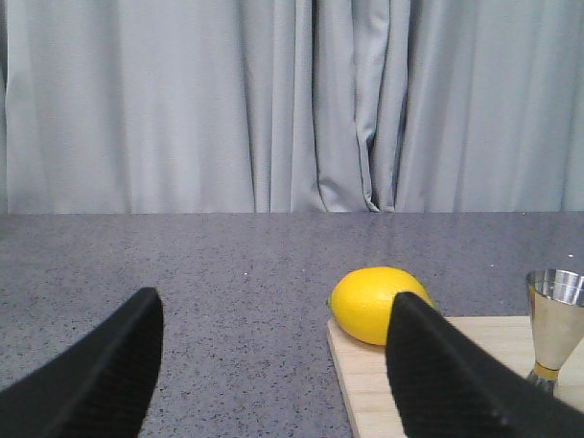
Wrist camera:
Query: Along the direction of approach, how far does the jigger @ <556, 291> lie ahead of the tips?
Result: 17.3 cm
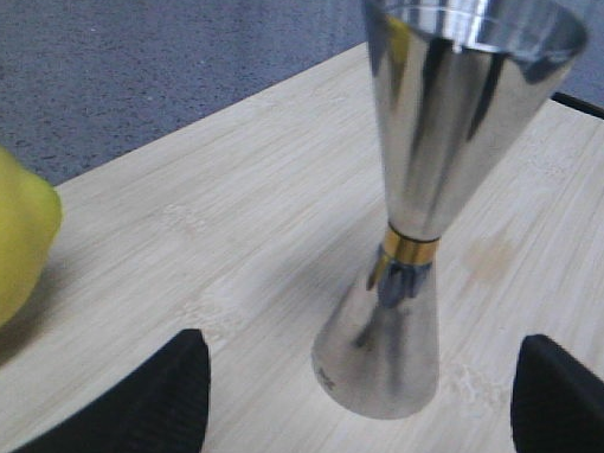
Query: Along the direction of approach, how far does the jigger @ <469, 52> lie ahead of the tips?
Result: 0.5 cm
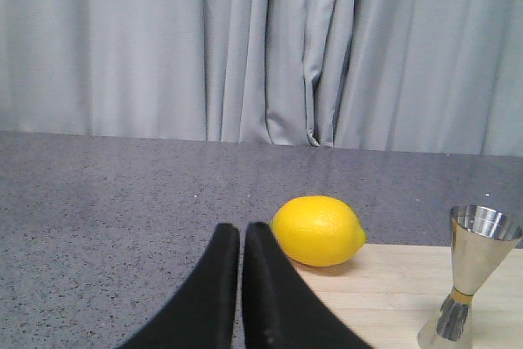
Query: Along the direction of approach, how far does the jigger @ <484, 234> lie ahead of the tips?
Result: 17.0 cm
